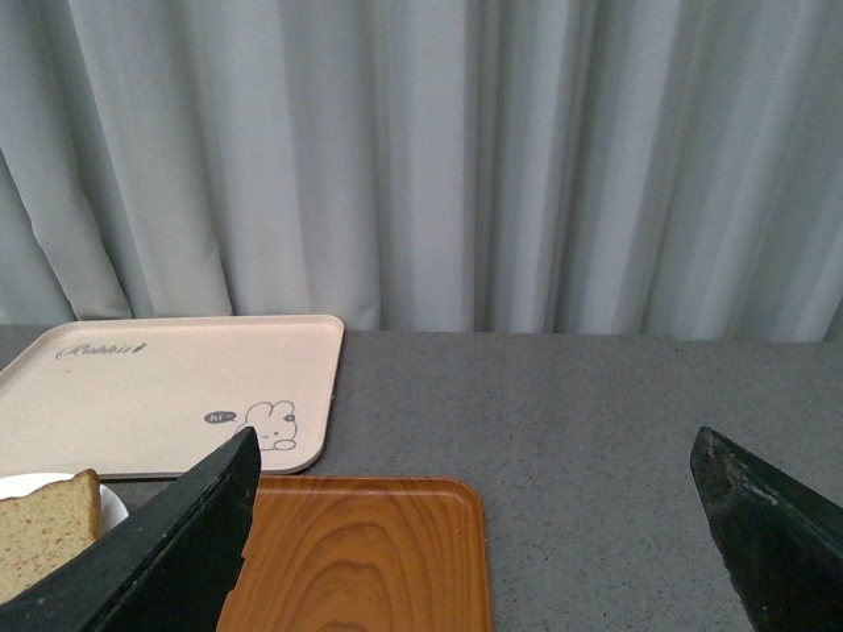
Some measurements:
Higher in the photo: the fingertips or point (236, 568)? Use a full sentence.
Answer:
The fingertips are higher in the photo.
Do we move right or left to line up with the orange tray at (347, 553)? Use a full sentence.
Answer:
Aligning the TCP with the orange tray at (347, 553) requires a shift to the left.
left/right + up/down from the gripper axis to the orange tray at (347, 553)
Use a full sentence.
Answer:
Aligning the claw with the orange tray at (347, 553) in the gripper's frame takes 65 mm left and 281 mm down.
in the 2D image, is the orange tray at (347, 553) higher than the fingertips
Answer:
No.
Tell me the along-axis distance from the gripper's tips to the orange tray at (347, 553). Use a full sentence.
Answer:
For the fingertips to be even with the orange tray at (347, 553), the arm must advance 180 mm.
